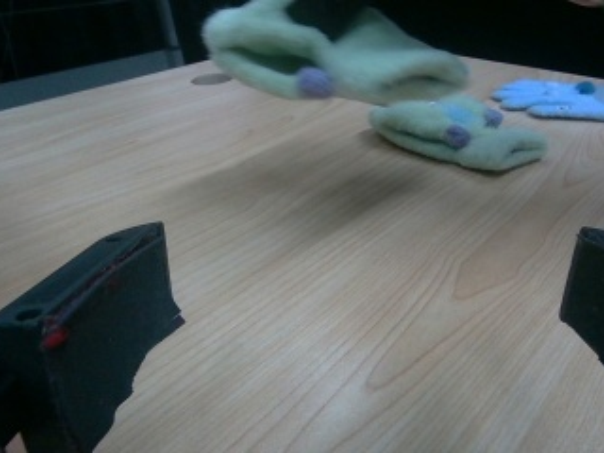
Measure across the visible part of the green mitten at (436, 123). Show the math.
Real span ≈ 11.9 cm
Edge pixels: (376, 107), (543, 152)
Apparent span = √((543 − 376)² + (152 − 107)²) = 173 px
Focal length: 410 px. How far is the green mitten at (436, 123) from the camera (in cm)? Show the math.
Distance = focal length × real span ÷ apparent span = 410 × 11.9 ÷ 173 = 28.2 cm
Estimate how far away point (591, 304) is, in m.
0.081
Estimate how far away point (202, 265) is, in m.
0.203
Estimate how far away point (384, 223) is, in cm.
22.6
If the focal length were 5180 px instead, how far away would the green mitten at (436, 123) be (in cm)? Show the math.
Distance = focal length × real span ÷ apparent span = 5180 × 11.9 ÷ 173 = 356.3 cm
